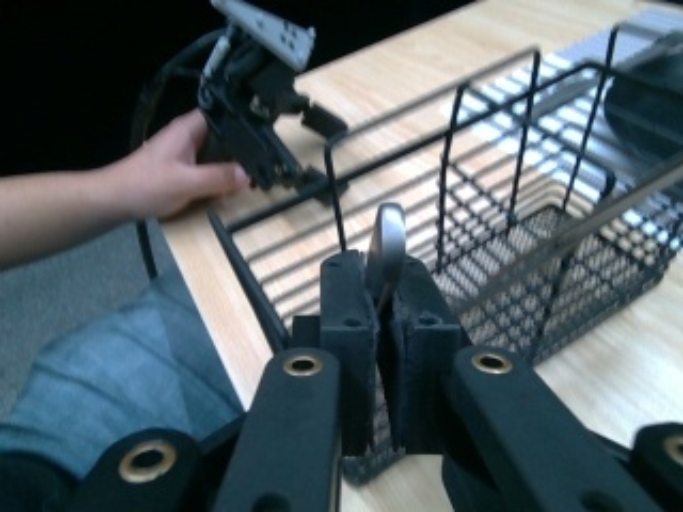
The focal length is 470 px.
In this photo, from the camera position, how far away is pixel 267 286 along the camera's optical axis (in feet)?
1.067

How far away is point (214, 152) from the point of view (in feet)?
1.239

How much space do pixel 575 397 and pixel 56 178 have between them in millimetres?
397

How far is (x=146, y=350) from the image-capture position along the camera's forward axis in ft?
1.258

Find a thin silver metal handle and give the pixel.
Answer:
(387, 248)

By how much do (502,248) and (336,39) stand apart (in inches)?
54.94

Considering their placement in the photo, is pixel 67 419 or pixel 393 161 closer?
pixel 393 161

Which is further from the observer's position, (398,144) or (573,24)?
(573,24)

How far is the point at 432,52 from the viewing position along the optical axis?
1.739 feet

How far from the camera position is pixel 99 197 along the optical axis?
360 mm

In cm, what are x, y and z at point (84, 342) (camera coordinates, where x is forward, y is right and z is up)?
(39.4, -22.2, -7.5)

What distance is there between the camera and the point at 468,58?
0.508 m

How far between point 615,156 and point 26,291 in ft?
4.819

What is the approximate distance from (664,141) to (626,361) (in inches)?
7.71

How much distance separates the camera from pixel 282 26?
0.320 metres

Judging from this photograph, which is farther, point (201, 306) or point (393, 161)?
point (201, 306)

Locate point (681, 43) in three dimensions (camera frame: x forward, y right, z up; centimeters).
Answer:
(46.5, 33.8, 21.1)

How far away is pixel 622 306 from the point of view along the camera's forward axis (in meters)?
0.278
